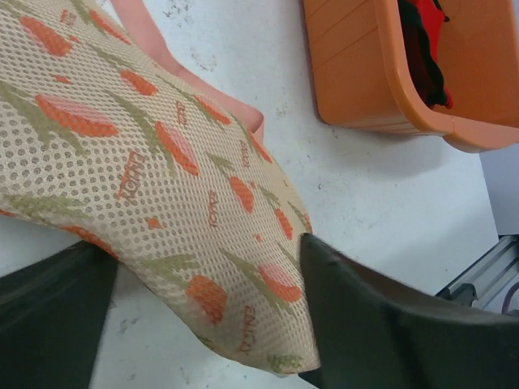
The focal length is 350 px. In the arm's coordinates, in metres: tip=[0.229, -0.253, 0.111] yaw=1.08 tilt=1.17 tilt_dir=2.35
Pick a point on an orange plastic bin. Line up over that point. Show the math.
Orange plastic bin: at (366, 95)
Going straight down, the gripper lands at: (203, 238)
Offset right in the picture ≈ 0.169 m
Offset up in the picture ≈ 0.127 m
Picture right, in the arm's axes = (cos(yaw), sin(yaw)) = (cos(1.08), sin(1.08)) = (0.471, 0.882)
Picture up, in the arm's axes = (-sin(yaw), cos(yaw)) = (-0.882, 0.471)
Move = offset right × picture right + offset up × picture up = 0.169 × (0.471, 0.882) + 0.127 × (-0.882, 0.471) = (-0.032, 0.209) m
Target = tip + move = (0.229, -0.253) + (-0.032, 0.209) = (0.197, -0.044) m
Distance to move = √((-0.032)² + 0.209²) = 0.211 m
Lined up already (within 0.02 m)? 0.211 ≥ 0.02, so no
